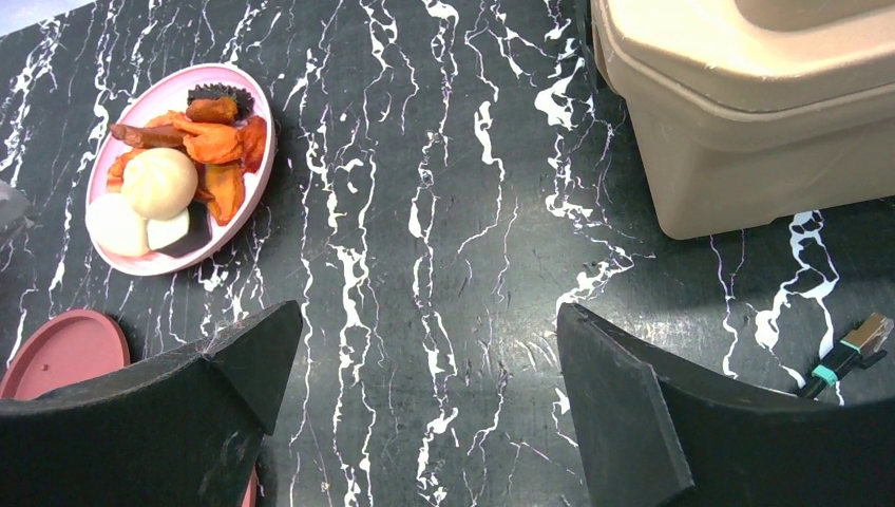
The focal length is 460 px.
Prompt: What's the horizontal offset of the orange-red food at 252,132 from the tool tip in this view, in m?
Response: Left: 0.152 meters

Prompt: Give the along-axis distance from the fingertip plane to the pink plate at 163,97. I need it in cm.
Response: About 31.4 centimeters

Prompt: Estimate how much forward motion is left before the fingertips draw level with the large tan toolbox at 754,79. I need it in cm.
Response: About 1.4 centimeters

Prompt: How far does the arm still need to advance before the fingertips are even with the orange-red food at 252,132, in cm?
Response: About 24.4 centimeters

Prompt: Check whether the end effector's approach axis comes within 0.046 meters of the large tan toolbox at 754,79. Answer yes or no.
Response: No

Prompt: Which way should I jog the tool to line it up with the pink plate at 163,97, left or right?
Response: Left

